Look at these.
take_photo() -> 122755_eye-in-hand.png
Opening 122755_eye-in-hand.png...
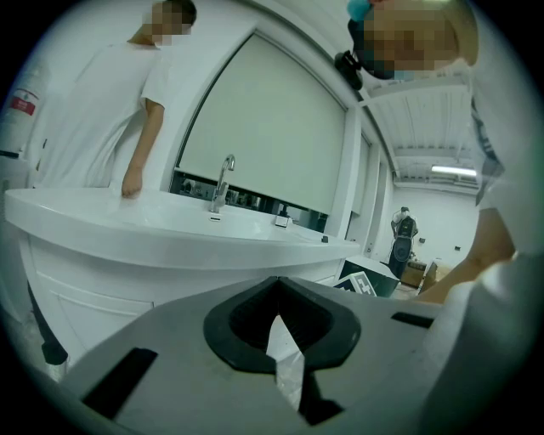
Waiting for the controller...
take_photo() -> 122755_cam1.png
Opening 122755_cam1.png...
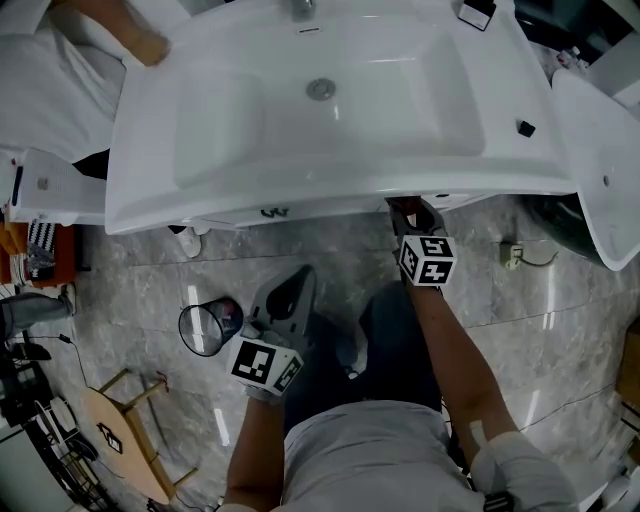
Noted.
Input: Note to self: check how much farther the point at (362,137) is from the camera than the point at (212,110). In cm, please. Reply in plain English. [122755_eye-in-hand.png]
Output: 118 centimetres farther.
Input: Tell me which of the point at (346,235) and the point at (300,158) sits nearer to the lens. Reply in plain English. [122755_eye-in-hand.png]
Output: The nearer one is the point at (300,158).
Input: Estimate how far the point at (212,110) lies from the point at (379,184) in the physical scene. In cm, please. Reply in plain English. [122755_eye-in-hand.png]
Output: 332 centimetres
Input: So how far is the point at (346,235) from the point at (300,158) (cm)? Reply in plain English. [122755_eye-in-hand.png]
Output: I get 181 centimetres.
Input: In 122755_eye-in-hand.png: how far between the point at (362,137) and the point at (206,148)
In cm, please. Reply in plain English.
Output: Estimated: 249 centimetres.
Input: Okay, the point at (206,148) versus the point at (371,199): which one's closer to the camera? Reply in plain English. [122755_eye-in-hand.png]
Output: Should be the point at (206,148).
